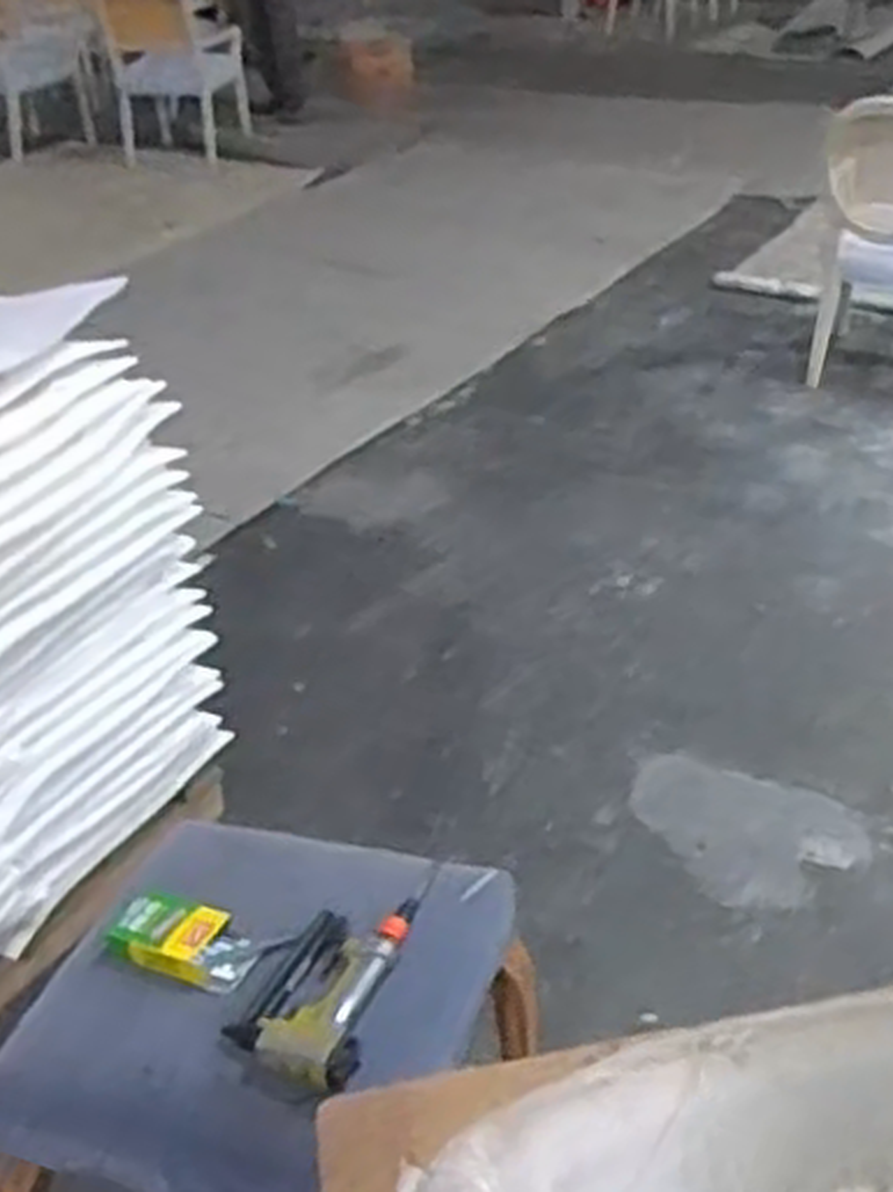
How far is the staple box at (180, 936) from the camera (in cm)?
147.4
